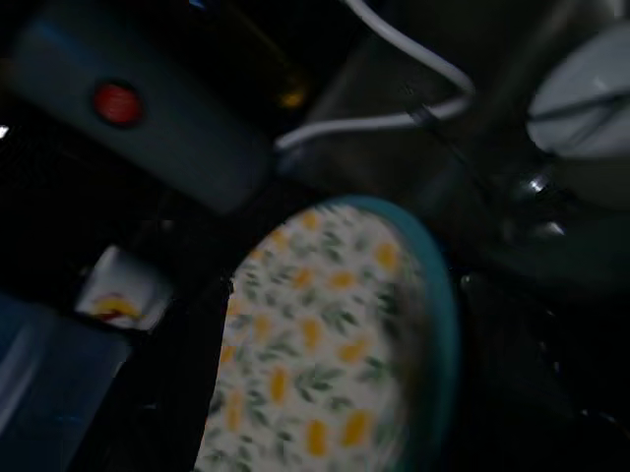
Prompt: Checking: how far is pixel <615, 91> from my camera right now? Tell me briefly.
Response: Close to 0.408 metres.

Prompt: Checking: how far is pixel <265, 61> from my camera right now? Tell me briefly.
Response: Close to 0.474 metres.

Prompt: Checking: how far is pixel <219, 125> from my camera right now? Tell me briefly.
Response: Close to 0.416 metres.

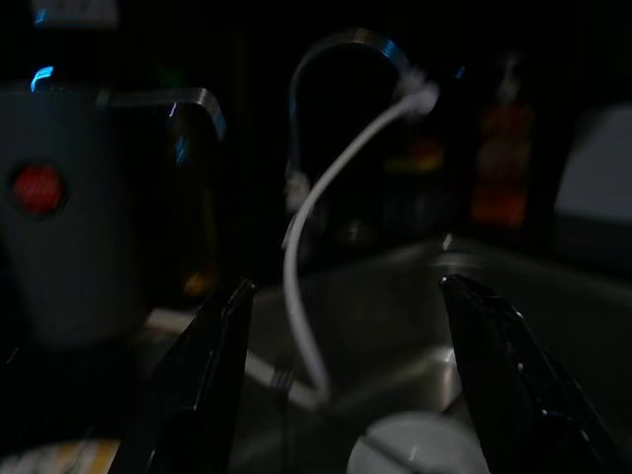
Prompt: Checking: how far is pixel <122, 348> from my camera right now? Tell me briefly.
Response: Close to 0.404 metres.

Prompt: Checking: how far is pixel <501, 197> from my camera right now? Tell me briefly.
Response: Close to 0.690 metres.

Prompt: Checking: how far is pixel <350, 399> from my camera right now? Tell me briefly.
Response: Close to 0.580 metres.

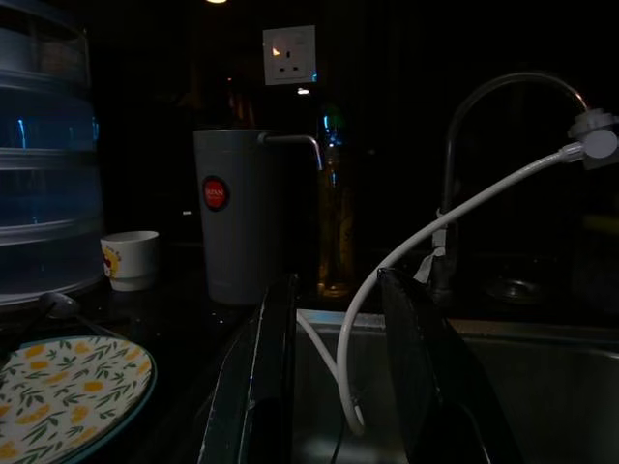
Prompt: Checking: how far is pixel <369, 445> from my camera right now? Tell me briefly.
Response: Close to 0.516 metres.

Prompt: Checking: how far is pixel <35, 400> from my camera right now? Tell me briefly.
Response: Close to 0.304 metres.

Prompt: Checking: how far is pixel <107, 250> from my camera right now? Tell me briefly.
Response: Close to 0.588 metres.

